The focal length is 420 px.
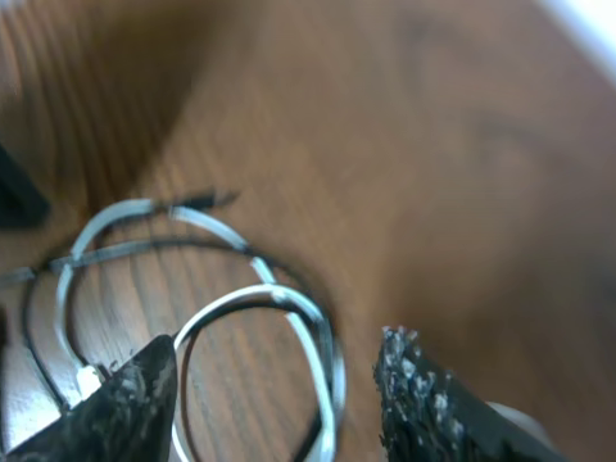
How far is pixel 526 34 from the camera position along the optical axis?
0.283m

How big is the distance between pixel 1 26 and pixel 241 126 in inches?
7.19

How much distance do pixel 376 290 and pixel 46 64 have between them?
0.251 metres

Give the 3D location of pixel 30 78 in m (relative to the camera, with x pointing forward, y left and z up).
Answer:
(0.251, 0.179, 0.098)

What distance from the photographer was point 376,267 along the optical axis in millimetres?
233

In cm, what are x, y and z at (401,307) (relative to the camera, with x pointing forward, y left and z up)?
(22.8, -4.9, -4.1)

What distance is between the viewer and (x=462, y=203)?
9.71 inches

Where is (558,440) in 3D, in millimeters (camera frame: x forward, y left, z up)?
(215, -122, -103)

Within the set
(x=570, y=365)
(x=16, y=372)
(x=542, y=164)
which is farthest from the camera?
(x=542, y=164)

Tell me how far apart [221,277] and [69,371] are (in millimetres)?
92

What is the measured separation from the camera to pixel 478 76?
27.2 centimetres

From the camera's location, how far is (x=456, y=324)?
0.746ft

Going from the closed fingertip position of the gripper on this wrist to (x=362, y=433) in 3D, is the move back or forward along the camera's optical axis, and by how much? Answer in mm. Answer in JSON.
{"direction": "forward", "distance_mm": 115}

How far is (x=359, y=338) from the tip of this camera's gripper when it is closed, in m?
0.134

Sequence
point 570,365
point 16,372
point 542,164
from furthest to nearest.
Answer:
point 542,164, point 570,365, point 16,372

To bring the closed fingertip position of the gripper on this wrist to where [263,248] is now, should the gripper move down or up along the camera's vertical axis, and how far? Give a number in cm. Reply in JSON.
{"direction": "up", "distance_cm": 2.5}

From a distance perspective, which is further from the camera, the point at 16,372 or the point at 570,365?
the point at 570,365

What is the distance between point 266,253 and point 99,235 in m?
0.096

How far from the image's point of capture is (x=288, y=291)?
0.225 m

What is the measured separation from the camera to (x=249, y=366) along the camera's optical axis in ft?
0.701

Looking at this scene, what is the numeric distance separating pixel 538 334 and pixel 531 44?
184 millimetres

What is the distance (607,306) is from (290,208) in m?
0.177

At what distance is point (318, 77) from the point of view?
0.264m

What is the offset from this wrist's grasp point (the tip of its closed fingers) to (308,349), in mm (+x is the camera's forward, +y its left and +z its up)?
(124, -9, -27)

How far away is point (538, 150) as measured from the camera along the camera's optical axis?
25.9 cm

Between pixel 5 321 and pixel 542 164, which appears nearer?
pixel 5 321
